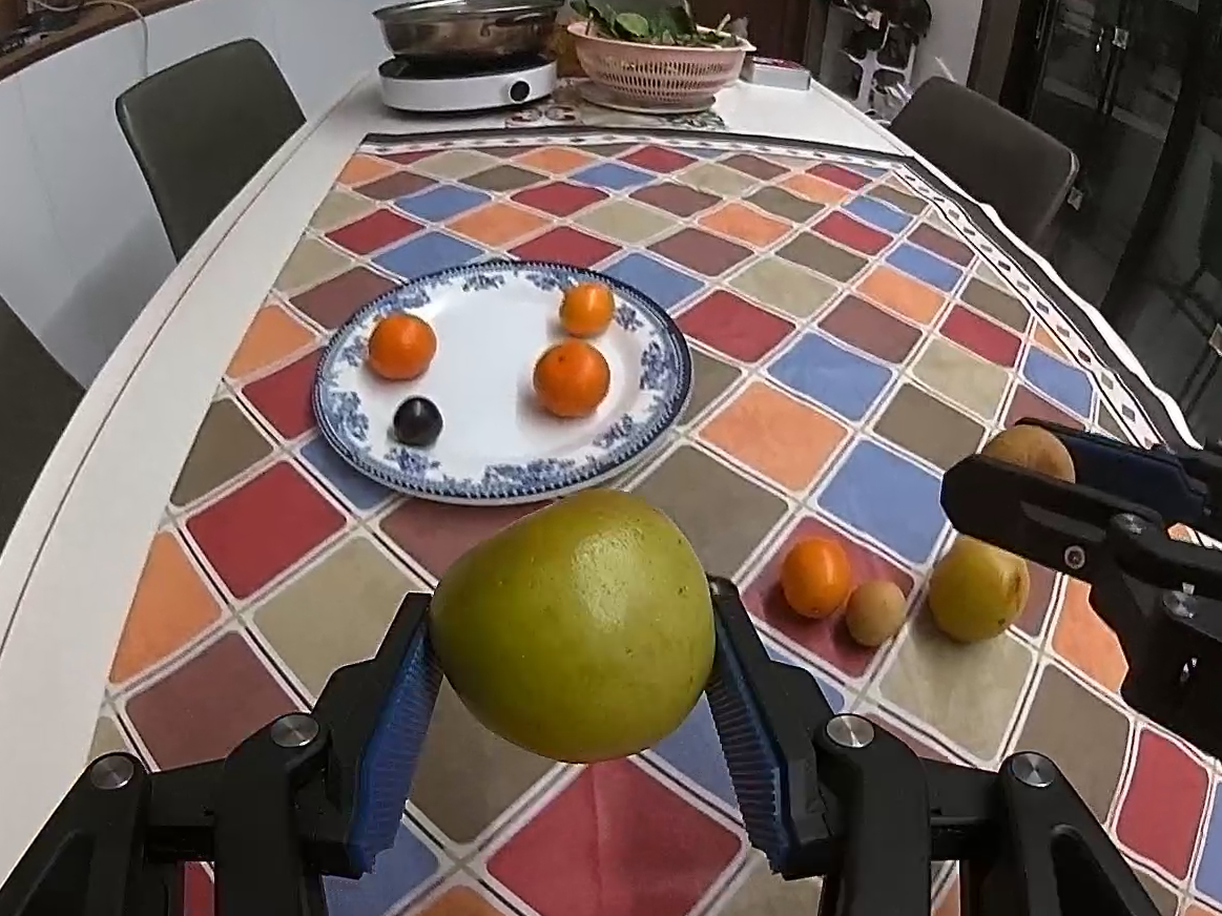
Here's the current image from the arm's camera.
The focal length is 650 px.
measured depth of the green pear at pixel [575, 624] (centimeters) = 8.8
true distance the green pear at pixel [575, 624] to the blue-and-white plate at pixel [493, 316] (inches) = 13.5
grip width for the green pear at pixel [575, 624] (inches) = 1.7
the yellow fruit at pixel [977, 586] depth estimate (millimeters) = 229
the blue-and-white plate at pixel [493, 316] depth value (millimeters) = 410
